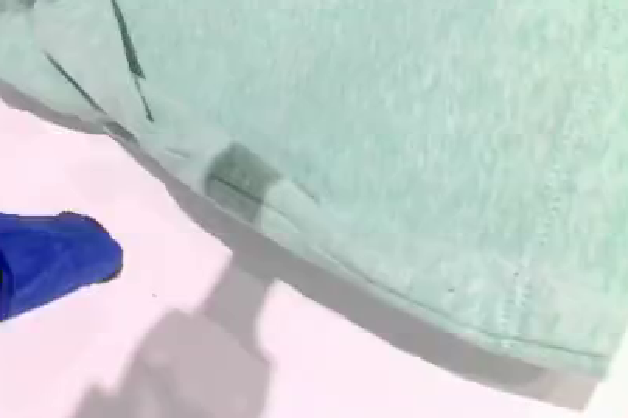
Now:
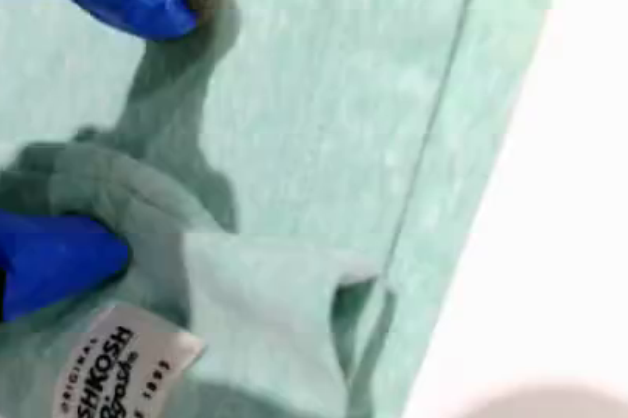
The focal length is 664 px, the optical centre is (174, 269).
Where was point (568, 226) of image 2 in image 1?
out of view
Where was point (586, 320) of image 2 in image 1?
out of view
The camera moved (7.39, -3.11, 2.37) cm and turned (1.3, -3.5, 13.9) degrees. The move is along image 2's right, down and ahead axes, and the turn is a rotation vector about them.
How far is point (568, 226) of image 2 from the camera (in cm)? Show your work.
Match in image 1: out of view, so can't triangulate
Depth ≈ 7.7 cm
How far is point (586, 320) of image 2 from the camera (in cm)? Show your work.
Match in image 1: out of view, so can't triangulate
Depth ≈ 7.6 cm
